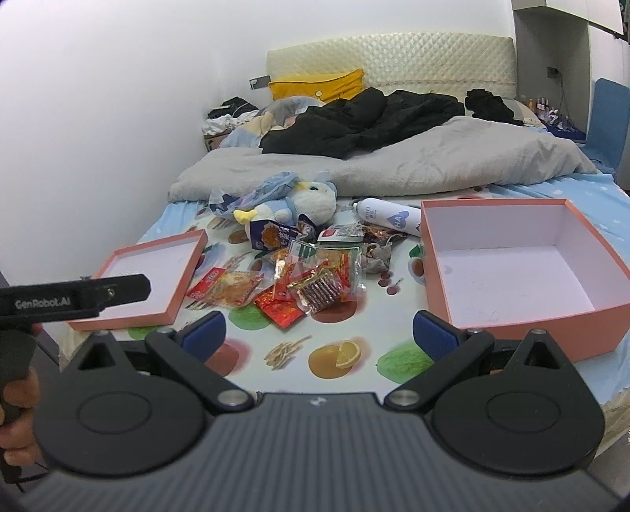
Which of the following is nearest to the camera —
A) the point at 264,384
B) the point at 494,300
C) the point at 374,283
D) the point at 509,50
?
the point at 264,384

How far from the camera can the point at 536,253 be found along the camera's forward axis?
19.38 inches

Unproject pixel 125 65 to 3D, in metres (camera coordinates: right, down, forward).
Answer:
(-1.020, -0.929, 1.056)

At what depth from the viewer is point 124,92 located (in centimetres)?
110.3

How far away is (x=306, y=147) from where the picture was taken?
943 millimetres

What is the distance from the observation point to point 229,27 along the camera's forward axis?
1.740 metres

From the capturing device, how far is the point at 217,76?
6.411ft

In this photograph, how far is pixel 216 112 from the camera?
185.4 cm

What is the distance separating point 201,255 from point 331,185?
382mm

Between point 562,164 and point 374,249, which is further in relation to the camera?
point 562,164

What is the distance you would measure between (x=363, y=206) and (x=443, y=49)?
5.449 feet

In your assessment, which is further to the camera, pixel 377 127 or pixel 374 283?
pixel 377 127

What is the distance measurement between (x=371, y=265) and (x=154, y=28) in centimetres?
183.3

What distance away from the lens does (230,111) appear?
6.213ft

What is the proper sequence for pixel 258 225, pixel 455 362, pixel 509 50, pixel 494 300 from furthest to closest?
pixel 509 50
pixel 258 225
pixel 494 300
pixel 455 362

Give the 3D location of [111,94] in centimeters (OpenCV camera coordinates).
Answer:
(-102.3, -72.7, 101.4)

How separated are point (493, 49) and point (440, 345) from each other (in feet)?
7.333

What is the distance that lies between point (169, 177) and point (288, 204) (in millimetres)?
1258

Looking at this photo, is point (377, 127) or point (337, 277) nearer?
point (337, 277)

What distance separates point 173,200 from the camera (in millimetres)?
1044

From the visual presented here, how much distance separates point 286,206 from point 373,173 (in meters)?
0.264

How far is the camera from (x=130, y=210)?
1.252 meters

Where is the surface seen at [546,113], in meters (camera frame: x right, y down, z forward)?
(1.648, -0.942, 1.490)
